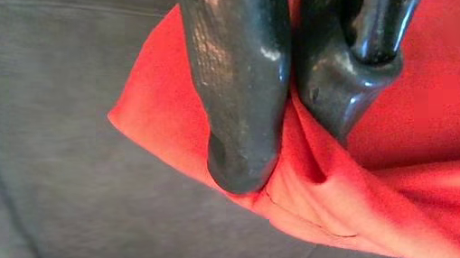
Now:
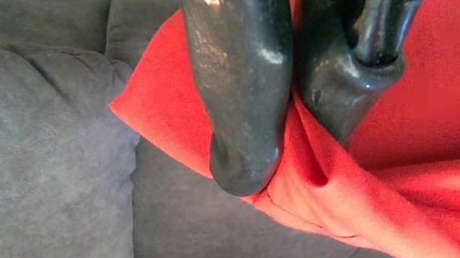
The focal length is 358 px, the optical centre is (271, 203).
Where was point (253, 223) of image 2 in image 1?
[161, 206]
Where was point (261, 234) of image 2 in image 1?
[178, 222]
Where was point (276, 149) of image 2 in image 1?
moved
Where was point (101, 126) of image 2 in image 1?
out of view
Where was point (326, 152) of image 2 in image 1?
moved
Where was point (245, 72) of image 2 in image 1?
moved
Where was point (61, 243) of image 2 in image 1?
out of view
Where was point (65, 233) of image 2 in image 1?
out of view
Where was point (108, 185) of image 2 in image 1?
out of view
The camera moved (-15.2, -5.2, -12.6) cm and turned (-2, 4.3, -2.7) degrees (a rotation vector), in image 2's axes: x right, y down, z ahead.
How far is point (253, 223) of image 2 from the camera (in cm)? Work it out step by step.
In image 1: (161, 206)
Lens distortion: small
Without the rotation = (161, 206) rotated by (2, -4.3, 2.7) degrees = (131, 187)
Parallax in x = 131 − 253 = -122 px
Pixels from centre = 131 − 271 = -140 px
Depth = (focal length × move right − pixels from centre × move ahead) / parallax = (358 × (-15.2) − (-140) × (-12.6)) / (-122) = (-5441.6 − 1764) / (-122) = -7205.6 / (-122) = 59.1 cm
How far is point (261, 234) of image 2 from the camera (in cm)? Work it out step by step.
In image 1: (178, 222)
Lens distortion: small
Without the rotation = (178, 222) rotated by (2, -4.3, 2.7) degrees = (148, 205)
Parallax in x = 148 − 261 = -113 px
Pixels from centre = 148 − 271 = -123 px
Depth = (focal length × move right − pixels from centre × move ahead) / parallax = (358 × (-15.2) − (-123) × (-12.6)) / (-113) = (-5441.6 − 1549.8) / (-113) = -6991.4 / (-113) = 61.9 cm
